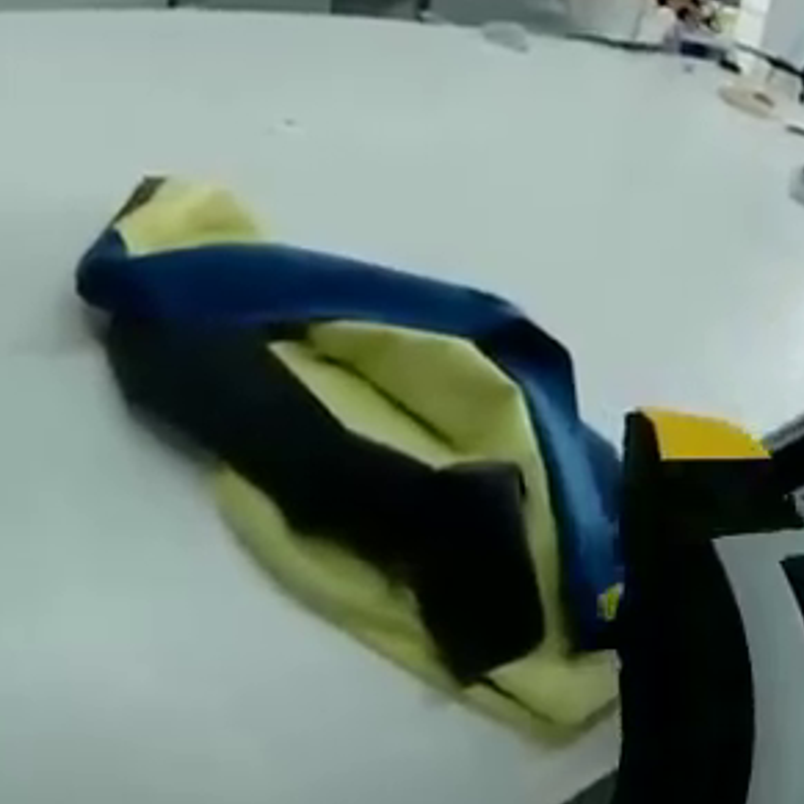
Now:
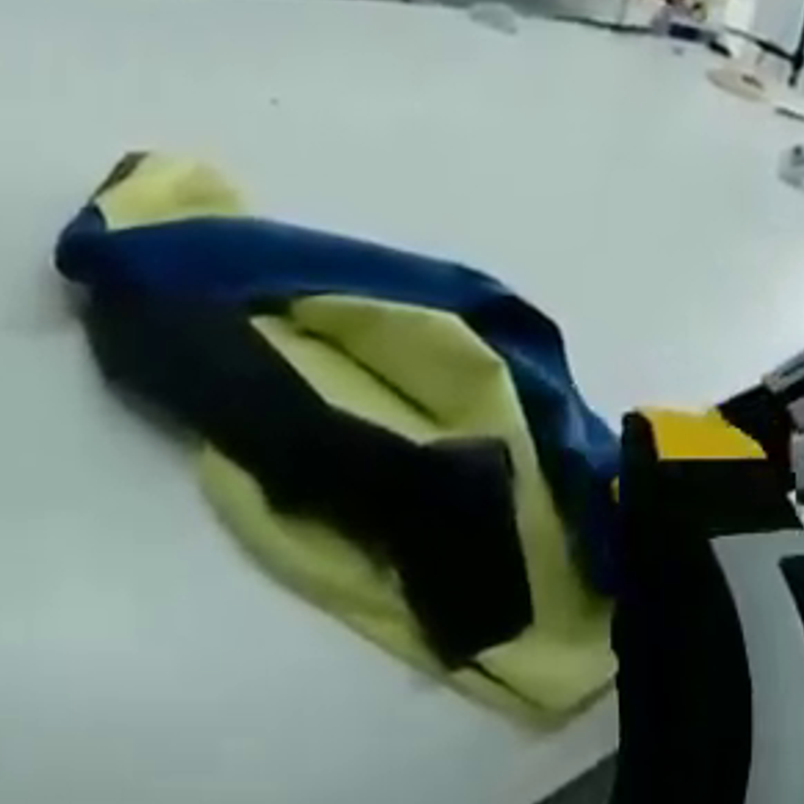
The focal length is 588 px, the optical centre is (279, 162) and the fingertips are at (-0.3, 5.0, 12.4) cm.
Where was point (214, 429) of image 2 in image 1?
[232, 452]
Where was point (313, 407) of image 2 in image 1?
[332, 432]
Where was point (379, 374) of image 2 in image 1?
[397, 400]
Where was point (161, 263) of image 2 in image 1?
[181, 289]
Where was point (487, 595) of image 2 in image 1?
[500, 614]
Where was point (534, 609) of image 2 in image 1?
[545, 627]
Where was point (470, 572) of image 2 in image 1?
[484, 592]
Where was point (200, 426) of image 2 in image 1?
[218, 449]
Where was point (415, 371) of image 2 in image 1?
[432, 397]
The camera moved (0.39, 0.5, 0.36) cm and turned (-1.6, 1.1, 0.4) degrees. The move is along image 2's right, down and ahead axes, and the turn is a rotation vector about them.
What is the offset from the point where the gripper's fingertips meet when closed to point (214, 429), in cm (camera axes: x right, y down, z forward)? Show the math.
Same point in image 1: (232, 452)
Lens distortion: too large to triangulate
Estimated depth ≈ 21.3 cm
Right of the camera ≈ -2.6 cm
Down from the camera ≈ 10.5 cm
From the fingertips = (right, down, depth) - fingertips = (-2.6, 10.5, 21.3) - (-0.3, 5.0, 12.4) = (-2.3, 5.5, 8.9) cm
Would closing now pinch that exact spot? no
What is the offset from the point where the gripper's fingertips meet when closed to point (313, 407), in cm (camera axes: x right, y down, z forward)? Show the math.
Same point in image 1: (332, 432)
Lens distortion: too large to triangulate
Estimated depth ≈ 20.7 cm
Right of the camera ≈ 1.3 cm
Down from the camera ≈ 9.2 cm
From the fingertips = (right, down, depth) - fingertips = (1.3, 9.2, 20.7) - (-0.3, 5.0, 12.4) = (1.6, 4.2, 8.3) cm
Would closing now pinch that exact spot? no
